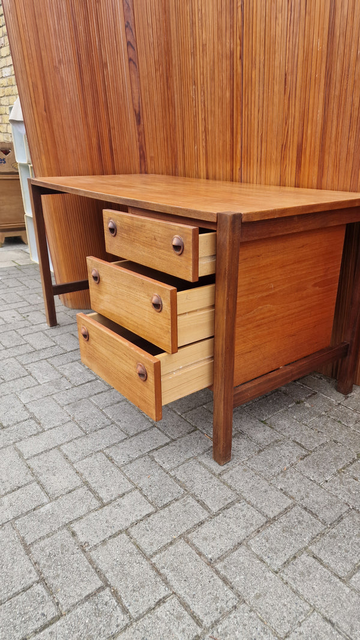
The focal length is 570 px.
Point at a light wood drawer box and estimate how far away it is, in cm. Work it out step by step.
Location: (143, 364)
Endpoints: (79, 341), (208, 386)
Span in the image = sqrt((208 - 79)**2 + (386 - 341)**2) = 137 px
True span ~ 38.7 cm
Depth = focal length * true span / span in the image = 570 * 38.7 / 137 = 161.0 cm
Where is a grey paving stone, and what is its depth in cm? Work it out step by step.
Location: (195, 582)
Endpoints: (165, 550), (223, 613)
Span in the image = sqrt((223 - 165)**2 + (613 - 550)**2) = 86 px
True span ~ 20.1 cm
Depth = focal length * true span / span in the image = 570 * 20.1 / 86 = 133.2 cm
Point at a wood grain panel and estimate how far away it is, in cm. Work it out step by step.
Location: (285, 299)
Endpoints: (239, 384), (315, 230)
Span in the image = sqrt((315 - 239)**2 + (384 - 230)**2) = 172 px
True span ~ 52.2 cm
Depth = focal length * true span / span in the image = 570 * 52.2 / 172 = 173.0 cm
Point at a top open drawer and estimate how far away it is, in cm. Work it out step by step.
Location: (161, 244)
Endpoints: (104, 226), (215, 260)
Span in the image = sqrt((215 - 104)**2 + (260 - 226)**2) = 116 px
True span ~ 32.0 cm
Depth = focal length * true span / span in the image = 570 * 32.0 / 116 = 157.2 cm
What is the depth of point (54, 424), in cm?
192.2
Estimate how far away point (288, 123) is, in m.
2.06
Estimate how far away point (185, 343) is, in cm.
155.1
